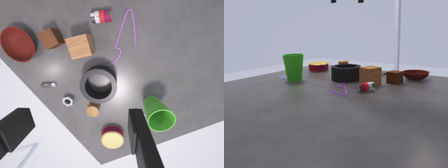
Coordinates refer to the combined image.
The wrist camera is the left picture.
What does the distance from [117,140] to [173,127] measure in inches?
8.51

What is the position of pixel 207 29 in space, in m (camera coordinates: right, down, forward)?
(0.247, -0.143, 0.288)

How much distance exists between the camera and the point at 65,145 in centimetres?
150.3

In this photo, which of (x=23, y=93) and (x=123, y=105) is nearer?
(x=123, y=105)

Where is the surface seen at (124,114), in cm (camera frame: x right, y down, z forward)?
(4.3, 10.9, 39.8)

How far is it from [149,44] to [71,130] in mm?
415

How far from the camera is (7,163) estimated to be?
1.686 metres

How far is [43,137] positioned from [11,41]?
60.79 inches

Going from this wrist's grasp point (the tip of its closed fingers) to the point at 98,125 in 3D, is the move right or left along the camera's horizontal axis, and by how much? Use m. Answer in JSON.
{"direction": "left", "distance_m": 0.026}

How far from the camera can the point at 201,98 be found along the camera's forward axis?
36.6cm

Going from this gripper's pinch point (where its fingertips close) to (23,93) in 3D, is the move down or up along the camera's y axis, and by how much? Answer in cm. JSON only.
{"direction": "down", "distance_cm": 7.7}

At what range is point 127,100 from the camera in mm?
376

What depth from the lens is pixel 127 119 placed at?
40.7cm

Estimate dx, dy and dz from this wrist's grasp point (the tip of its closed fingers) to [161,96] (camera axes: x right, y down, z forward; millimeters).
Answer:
(189, 12, 274)

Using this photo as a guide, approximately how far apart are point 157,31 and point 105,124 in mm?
347

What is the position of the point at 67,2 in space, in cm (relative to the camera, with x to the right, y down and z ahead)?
(-11.1, -20.1, 27.4)

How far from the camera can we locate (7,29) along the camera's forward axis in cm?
27.6

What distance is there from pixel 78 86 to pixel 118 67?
0.468 feet

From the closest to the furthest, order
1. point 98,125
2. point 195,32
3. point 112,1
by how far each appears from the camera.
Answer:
point 112,1 → point 195,32 → point 98,125

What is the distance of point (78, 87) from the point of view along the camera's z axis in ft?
1.186

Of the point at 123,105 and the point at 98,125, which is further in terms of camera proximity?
the point at 98,125

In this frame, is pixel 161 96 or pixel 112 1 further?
pixel 161 96

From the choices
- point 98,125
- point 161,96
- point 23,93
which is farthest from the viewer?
point 23,93

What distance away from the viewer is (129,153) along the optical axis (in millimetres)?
476

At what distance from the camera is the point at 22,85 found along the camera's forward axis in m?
1.172

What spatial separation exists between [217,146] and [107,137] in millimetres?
1830

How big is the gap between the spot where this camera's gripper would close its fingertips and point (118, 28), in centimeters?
27.0
